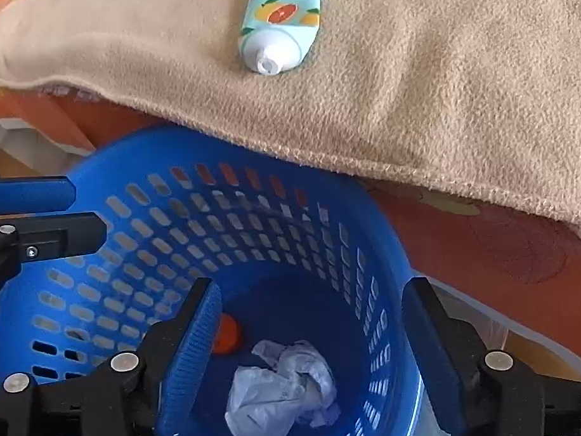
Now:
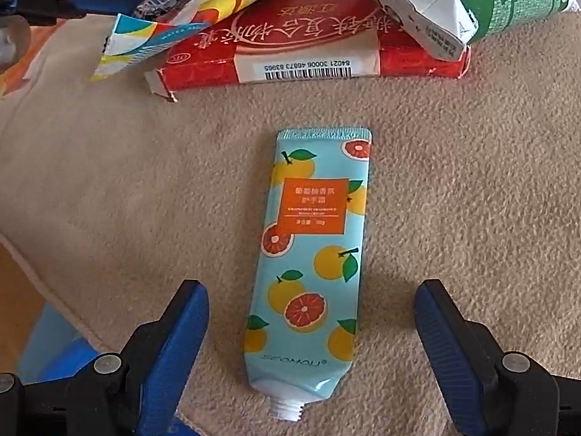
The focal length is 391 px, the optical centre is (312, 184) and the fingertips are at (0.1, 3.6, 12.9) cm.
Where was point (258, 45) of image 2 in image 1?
out of view
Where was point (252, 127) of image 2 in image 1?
out of view
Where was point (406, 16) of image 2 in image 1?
out of view
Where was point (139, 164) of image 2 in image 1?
out of view
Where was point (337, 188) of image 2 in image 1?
out of view
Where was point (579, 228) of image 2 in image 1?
out of view
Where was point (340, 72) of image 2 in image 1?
out of view
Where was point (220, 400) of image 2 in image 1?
[214, 88]
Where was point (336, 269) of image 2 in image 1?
out of view
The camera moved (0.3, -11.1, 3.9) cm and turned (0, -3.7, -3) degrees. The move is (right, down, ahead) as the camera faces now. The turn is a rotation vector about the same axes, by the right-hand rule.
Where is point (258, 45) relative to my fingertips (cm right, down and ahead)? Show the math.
Same point in image 1: out of view, so can't triangulate
Depth by eye: about 15.5 cm
Right of the camera: about -2.2 cm
Down from the camera: about -5.8 cm
From the fingertips = (right, down, depth) - fingertips = (-2.2, -5.8, 15.5) - (0.1, 3.6, 12.9) = (-2.3, -9.4, 2.6) cm
Is that point where the fingertips would close? no
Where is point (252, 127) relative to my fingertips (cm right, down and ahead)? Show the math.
Same point in image 1: out of view, so can't triangulate
Depth by eye: about 16.3 cm
Right of the camera = (x - centre x) * depth / focal length = (252 - 312) * 16.3 / 391 = -2.5 cm
Down from the camera = (y - centre y) * depth / focal length = (127 - 184) * 16.3 / 391 = -2.4 cm
From the fingertips = (right, down, depth) - fingertips = (-2.5, -2.4, 16.3) - (0.1, 3.6, 12.9) = (-2.6, -6.0, 3.4) cm
Is that point where the fingertips would close? no
